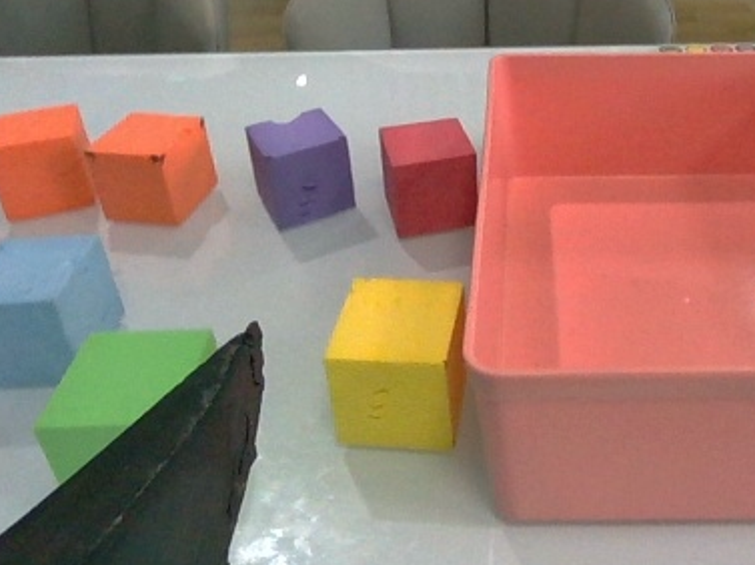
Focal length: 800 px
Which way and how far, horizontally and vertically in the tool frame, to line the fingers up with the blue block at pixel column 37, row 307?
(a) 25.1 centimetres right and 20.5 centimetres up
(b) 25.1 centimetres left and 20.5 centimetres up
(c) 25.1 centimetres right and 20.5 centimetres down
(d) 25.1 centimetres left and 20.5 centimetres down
d

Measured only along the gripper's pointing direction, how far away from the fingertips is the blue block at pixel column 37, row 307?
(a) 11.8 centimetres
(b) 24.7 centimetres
b

